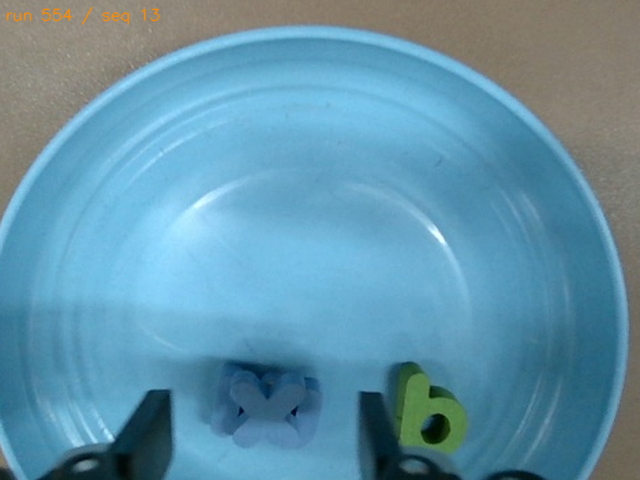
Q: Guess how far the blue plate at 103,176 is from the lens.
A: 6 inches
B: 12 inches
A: A
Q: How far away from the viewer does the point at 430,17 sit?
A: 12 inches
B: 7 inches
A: B
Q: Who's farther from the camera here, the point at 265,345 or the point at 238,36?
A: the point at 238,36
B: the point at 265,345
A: B
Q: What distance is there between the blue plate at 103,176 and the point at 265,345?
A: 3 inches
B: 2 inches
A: A
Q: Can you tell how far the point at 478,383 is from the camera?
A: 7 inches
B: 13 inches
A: A
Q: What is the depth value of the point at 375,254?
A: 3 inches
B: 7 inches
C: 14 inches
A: B
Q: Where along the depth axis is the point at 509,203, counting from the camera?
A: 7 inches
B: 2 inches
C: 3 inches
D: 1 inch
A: A
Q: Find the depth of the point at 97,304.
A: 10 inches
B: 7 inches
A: B
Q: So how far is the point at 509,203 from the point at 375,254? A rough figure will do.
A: 2 inches.
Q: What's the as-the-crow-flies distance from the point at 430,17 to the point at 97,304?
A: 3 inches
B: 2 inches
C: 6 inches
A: C
